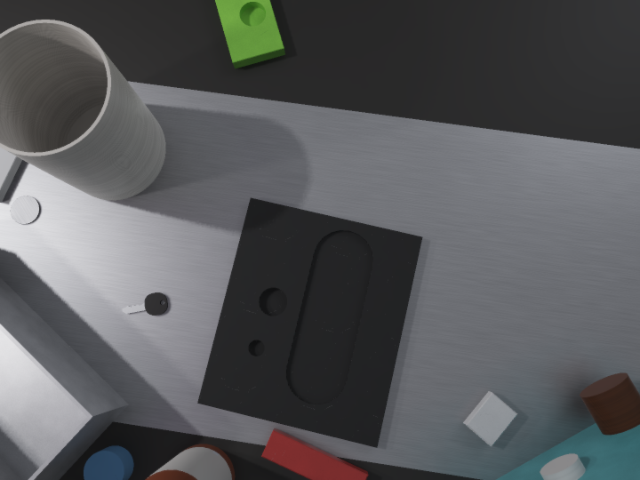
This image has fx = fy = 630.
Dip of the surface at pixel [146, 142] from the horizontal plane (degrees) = 89
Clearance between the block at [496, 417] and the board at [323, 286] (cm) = 6
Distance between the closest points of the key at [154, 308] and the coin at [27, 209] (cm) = 11
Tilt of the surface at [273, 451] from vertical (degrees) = 90
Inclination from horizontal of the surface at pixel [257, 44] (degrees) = 0
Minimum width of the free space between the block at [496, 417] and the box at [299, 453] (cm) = 9
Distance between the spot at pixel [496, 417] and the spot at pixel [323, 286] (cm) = 17
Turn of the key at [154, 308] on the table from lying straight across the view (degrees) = 10
